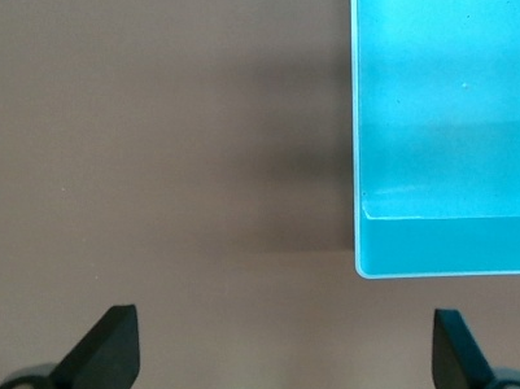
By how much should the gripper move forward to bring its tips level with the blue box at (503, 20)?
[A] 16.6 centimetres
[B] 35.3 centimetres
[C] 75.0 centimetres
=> [B] 35.3 centimetres
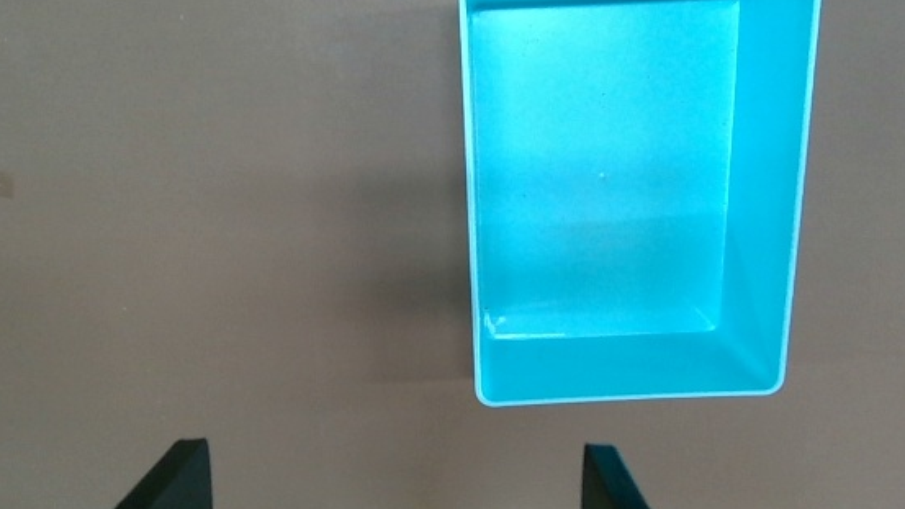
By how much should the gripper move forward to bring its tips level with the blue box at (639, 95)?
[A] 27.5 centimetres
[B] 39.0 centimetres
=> [B] 39.0 centimetres
